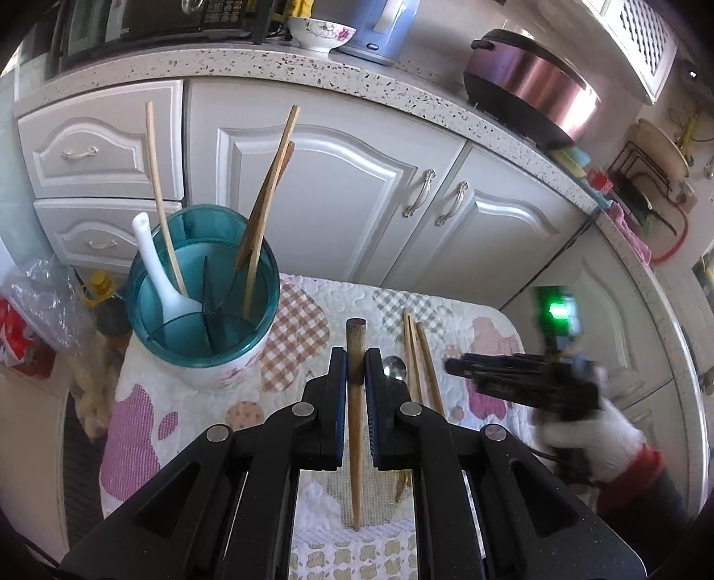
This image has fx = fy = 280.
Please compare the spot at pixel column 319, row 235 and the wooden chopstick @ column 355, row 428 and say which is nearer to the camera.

The wooden chopstick @ column 355, row 428.

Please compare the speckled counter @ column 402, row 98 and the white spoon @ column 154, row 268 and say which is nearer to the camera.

The white spoon.

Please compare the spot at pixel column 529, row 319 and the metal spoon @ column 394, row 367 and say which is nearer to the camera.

The metal spoon @ column 394, row 367.

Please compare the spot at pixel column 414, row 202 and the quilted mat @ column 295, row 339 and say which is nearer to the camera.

The quilted mat @ column 295, row 339.

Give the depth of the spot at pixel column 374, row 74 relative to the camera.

Approx. 270 mm.

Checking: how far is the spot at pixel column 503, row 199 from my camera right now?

Approx. 466 mm.

